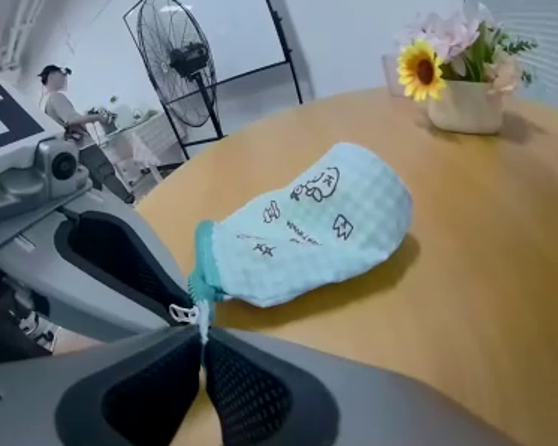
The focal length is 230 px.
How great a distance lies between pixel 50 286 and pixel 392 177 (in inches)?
8.29

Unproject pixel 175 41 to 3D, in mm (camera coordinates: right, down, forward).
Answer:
(-634, -1293, 1208)

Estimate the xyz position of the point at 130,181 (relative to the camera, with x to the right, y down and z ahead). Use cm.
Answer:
(-199.2, -57.9, 261.4)

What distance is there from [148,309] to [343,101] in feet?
2.157

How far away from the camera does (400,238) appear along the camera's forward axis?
16.4 centimetres

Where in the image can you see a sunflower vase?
[461,87]

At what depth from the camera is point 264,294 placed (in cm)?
16.1

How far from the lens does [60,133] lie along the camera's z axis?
0.301 ft

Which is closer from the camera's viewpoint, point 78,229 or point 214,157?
point 78,229

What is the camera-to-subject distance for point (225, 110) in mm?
1872

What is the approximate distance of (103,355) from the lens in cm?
5.5

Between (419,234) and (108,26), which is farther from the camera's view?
(108,26)

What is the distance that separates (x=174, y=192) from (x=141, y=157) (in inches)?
84.33

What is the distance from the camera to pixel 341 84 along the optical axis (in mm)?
1547

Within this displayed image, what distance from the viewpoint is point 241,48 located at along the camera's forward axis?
4.399 ft

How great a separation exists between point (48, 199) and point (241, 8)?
5.708 ft

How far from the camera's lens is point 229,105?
1830 millimetres

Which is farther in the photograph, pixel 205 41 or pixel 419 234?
pixel 205 41
